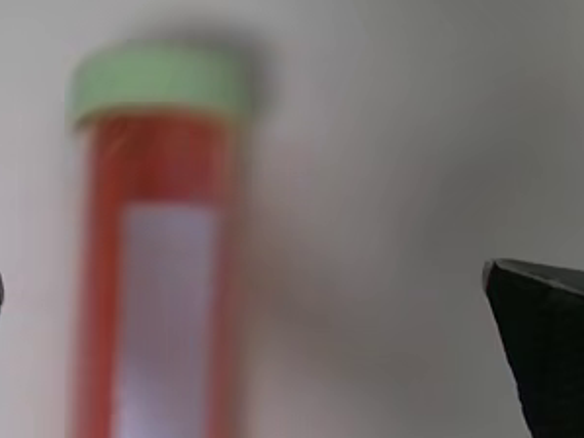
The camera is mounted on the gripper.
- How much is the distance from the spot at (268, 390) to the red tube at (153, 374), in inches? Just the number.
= 0.9
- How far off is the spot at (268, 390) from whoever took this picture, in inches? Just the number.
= 6.0
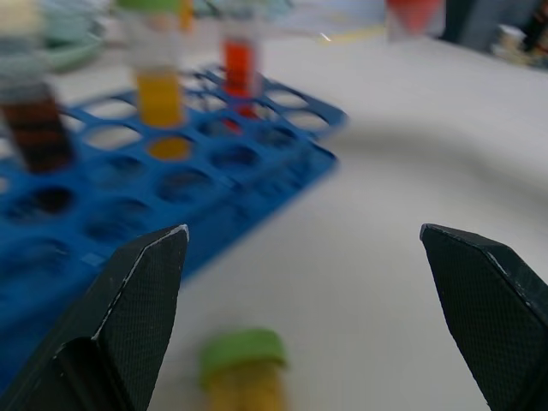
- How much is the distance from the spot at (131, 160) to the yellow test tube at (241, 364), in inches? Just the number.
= 4.9
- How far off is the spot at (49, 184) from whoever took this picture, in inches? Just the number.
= 6.5
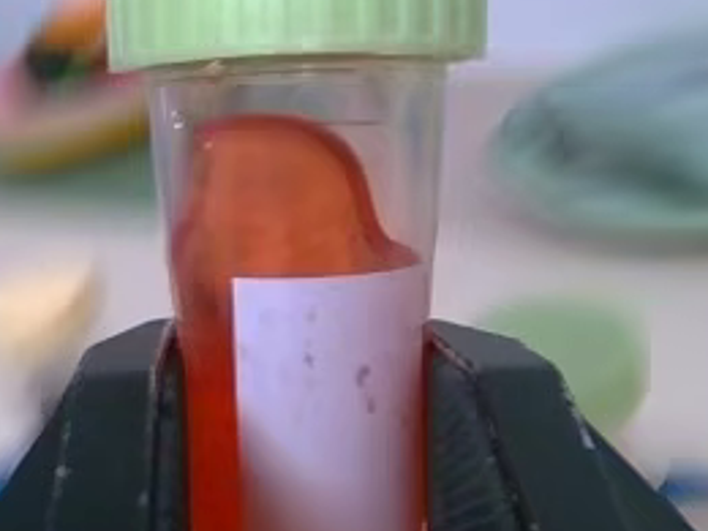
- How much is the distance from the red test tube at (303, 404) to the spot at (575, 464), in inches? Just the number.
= 1.0
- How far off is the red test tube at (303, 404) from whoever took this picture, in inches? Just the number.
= 3.6
